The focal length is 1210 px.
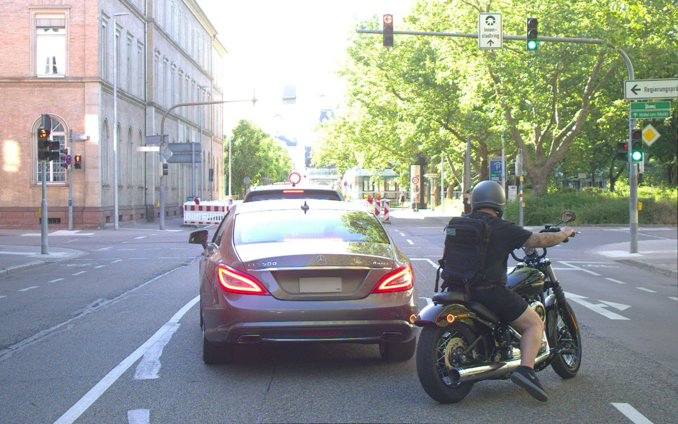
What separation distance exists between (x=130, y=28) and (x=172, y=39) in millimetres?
11106

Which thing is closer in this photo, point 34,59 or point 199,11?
point 34,59

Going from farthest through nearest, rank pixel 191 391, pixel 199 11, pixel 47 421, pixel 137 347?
pixel 199 11
pixel 137 347
pixel 191 391
pixel 47 421

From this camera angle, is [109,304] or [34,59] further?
[34,59]

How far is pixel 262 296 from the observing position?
31.7 ft

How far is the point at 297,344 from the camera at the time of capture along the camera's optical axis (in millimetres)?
9626

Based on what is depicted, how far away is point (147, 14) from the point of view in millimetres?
57770

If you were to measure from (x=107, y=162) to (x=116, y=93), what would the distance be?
320 cm

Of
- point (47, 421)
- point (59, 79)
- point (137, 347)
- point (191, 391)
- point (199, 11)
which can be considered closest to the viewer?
point (47, 421)

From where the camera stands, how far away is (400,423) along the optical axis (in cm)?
808

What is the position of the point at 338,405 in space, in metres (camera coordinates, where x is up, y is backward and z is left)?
(-1.39, -8.57, -0.01)

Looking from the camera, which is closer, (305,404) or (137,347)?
(305,404)

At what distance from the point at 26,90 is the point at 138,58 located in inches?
311

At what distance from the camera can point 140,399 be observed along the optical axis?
29.3 feet

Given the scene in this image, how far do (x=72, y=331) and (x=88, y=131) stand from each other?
35759 mm

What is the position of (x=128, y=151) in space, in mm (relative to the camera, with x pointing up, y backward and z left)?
(2267, -48790, 8404)

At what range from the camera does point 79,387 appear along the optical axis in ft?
31.3

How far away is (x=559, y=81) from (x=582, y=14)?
24.6ft

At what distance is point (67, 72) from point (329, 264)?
46.5m

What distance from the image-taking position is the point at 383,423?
8.00 metres

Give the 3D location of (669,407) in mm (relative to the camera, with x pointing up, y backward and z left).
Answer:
(-1426, -8696, -2391)

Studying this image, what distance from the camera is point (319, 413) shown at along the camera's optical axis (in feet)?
27.8

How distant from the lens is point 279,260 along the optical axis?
971 cm
